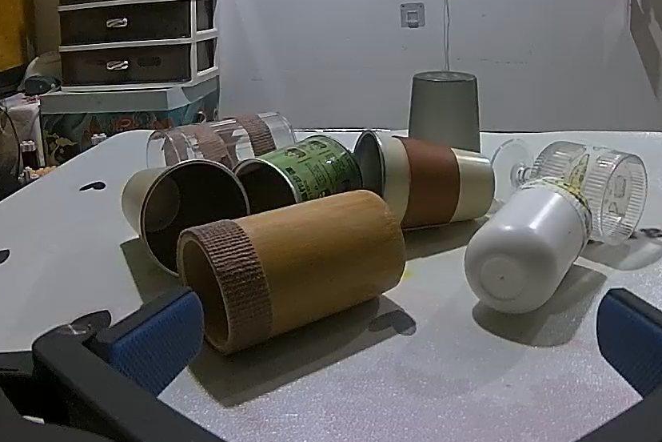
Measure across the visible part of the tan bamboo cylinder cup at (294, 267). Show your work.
Real size ~ 6.8 cm
Edges: (277, 210), (312, 323)
Size in pixels = sqrt((312 - 277)**2 + (323 - 210)**2) = 118 px
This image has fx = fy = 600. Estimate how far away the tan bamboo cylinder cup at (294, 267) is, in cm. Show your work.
Depth = focal length * real size / size in pixels = 600 * 6.8 / 118 = 34.6 cm
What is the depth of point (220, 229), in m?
0.311
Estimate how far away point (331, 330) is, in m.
0.349
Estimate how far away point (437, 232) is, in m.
0.488
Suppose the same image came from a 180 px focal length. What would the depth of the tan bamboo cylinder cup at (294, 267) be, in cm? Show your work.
Depth = focal length * real size / size in pixels = 180 * 6.8 / 118 = 10.4 cm
